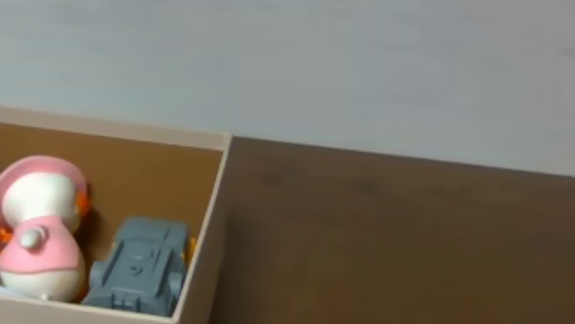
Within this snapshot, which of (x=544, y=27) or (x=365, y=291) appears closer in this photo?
(x=365, y=291)

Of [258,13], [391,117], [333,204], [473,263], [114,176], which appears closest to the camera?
[114,176]

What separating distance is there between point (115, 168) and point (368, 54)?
0.962 ft

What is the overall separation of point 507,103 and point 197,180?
0.358 meters

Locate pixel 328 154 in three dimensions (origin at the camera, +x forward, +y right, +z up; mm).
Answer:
(616, 42, 7)

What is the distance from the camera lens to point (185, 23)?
558mm

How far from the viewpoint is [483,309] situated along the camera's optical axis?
404 mm

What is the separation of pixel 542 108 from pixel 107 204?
0.441 m

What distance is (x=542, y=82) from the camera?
586mm

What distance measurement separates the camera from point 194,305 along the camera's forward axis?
10.03 inches

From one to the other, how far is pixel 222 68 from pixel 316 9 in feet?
0.355

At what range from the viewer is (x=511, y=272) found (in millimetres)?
453

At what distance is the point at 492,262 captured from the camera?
463mm

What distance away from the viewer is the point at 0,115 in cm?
36.5

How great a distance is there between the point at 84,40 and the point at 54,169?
24.8 centimetres

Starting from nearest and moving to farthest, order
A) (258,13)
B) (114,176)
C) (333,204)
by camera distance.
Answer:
(114,176) → (333,204) → (258,13)

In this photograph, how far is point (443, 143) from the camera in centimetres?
61.5

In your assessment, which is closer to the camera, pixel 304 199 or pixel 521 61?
pixel 304 199

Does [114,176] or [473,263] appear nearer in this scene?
[114,176]

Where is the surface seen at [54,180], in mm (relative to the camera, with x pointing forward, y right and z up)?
(356, -152, -12)

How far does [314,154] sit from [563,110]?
0.823 feet

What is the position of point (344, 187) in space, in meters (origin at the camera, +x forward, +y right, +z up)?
(0.551, 0.053, -0.025)

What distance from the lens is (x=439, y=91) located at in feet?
1.932
